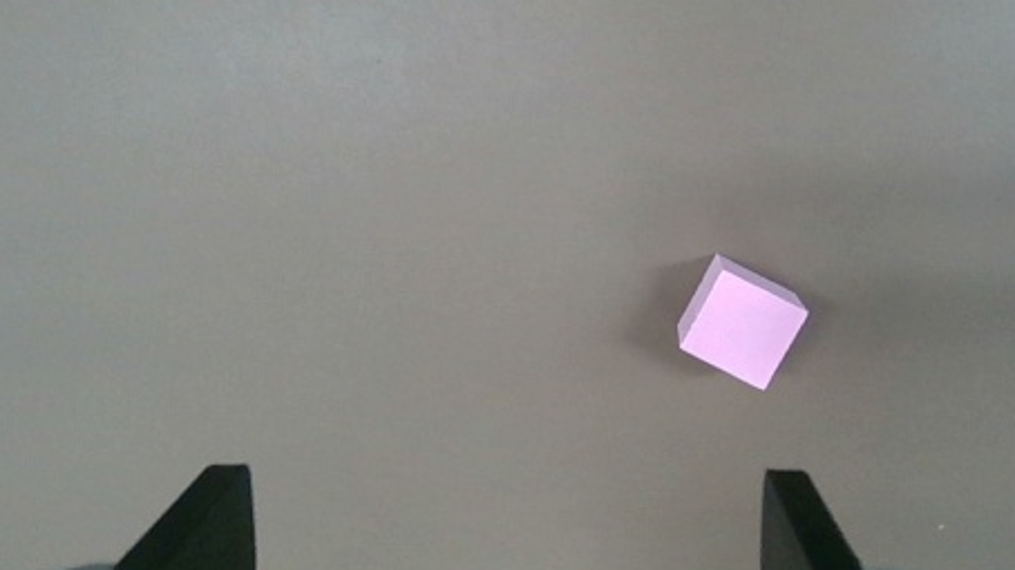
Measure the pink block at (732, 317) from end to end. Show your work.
Actual size ≈ 6.8 cm
Opposite edges: (694, 298), (788, 345)
Apparent size = √((788 - 694)² + (345 - 298)²) = 105 px
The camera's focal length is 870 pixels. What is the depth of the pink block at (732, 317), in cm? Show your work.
Distance = focal length × actual size / apparent size = 870 × 6.8 / 105 = 56.3 cm
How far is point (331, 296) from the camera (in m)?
0.643
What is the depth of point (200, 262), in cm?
64.6
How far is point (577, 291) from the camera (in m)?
0.631
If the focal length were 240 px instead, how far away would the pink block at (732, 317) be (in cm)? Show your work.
Distance = focal length × actual size / apparent size = 240 × 6.8 / 105 = 15.5 cm
